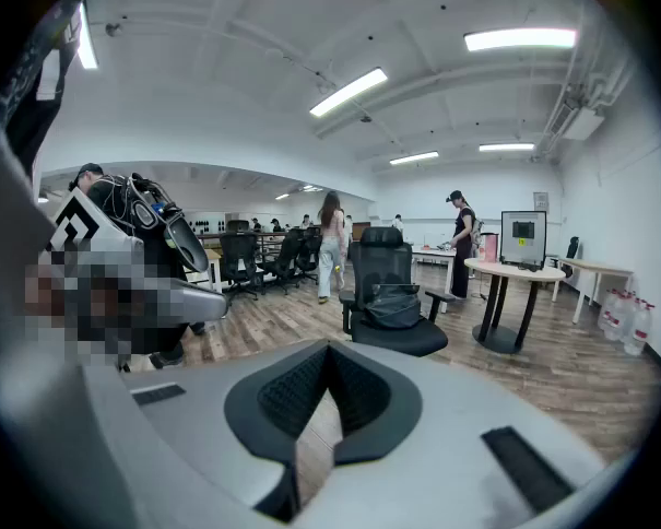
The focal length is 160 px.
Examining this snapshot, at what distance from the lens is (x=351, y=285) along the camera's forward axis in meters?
3.126

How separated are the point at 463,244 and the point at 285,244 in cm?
263.3

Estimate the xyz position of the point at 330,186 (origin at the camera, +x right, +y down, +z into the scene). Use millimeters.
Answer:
(5, -2074, 4090)

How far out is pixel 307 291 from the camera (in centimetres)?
279.1

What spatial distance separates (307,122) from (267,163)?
148.3 cm

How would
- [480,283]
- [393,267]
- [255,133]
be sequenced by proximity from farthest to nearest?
[480,283] → [255,133] → [393,267]

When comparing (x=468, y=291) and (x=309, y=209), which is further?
(x=309, y=209)

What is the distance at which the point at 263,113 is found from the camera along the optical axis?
2.492m

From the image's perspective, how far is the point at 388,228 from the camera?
135.1 cm

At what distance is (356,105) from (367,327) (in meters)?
3.074

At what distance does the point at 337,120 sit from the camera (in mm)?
2806

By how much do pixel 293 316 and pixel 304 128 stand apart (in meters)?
4.104

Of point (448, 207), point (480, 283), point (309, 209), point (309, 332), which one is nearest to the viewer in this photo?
point (309, 332)

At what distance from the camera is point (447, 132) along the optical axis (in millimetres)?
2753

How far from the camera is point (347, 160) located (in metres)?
4.379

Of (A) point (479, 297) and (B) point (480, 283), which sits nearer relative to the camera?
(A) point (479, 297)

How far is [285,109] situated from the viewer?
2.532 meters

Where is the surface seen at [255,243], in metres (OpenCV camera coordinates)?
(-1.105, -0.304, 2.268)

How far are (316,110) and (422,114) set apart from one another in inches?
92.31

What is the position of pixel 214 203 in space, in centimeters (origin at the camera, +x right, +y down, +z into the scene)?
(-414.5, -211.8, 491.5)

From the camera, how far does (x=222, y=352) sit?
120.6 cm

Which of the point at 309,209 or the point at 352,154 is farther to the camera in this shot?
the point at 309,209

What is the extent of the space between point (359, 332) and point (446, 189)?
5.169 meters
